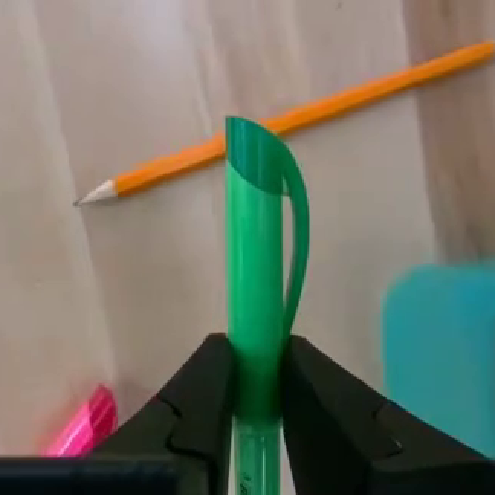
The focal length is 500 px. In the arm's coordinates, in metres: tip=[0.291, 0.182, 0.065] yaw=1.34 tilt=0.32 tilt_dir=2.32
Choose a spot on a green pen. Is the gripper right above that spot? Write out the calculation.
Green pen: pixel (255, 255)
Going straight down, the gripper lands at: (210, 308)
Error right in the image ≈ -0.006 m (as if seen from straight overhead; perspective puts the point's pixel right of the landing spot)
Error up in the image ≈ 0.023 m
Image right, in the arm's axes = (cos(yaw), sin(yaw)) = (cos(1.34), sin(1.34)) = (0.229, 0.973)
Image up, in the arm's axes = (-sin(yaw), cos(yaw)) = (-0.973, 0.229)
Move = error right * image right + error up * image up = -0.006 * (0.229, 0.973) + 0.023 * (-0.973, 0.229) = (-0.024, -0.001) m
Goal = tip + move = (0.291, 0.182) + (-0.024, -0.001) = (0.267, 0.181) m
Distance to move = sqrt((-0.024)^2 + (-0.001)^2) = 0.024 m
Lined up (within 0.02 m)? 0.024 >= 0.02, so no
